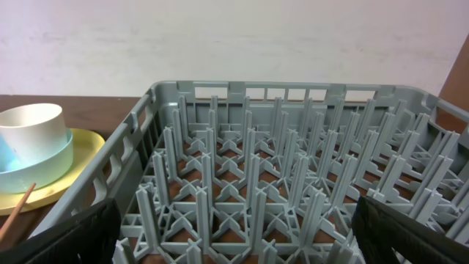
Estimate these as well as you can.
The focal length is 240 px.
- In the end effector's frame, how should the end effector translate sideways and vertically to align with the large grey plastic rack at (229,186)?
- Move the gripper 0.006 m left and 0.126 m down.
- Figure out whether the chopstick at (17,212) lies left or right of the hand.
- Left for the chopstick at (17,212).
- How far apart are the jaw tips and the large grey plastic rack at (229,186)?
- 0.222 m from the fingertips.
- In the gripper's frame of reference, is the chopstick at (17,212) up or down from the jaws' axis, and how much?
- In the end effector's frame, the vertical correction needed to align with the chopstick at (17,212) is 0.119 m down.
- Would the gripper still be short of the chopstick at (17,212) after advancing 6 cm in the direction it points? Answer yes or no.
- yes
